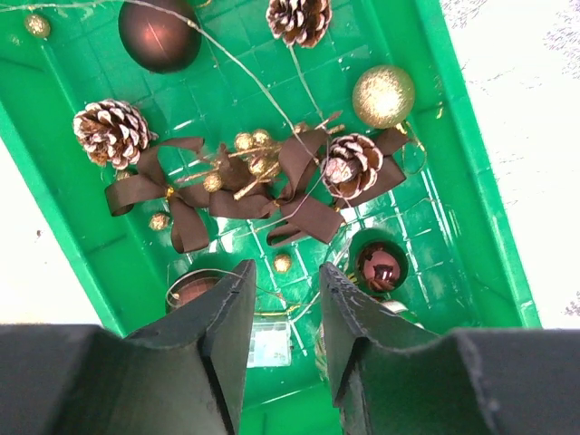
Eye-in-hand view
Compared with panning right, does panning the camera left carry less or more chance of the dark red bauble at (158, 40) blocking the middle of the view?
A. less B. more
B.
Copying the photo's arrangement of the dark red bauble at (158, 40) and the gold glitter bauble at (383, 94) onto a shelf, which side would the gold glitter bauble at (383, 94) occupy, right or left?
A. right B. left
A.
Would the gold glitter bauble at (383, 94) be cut away before the middle if you cropped the photo bit by bit from its left side?
A. yes B. no
B.
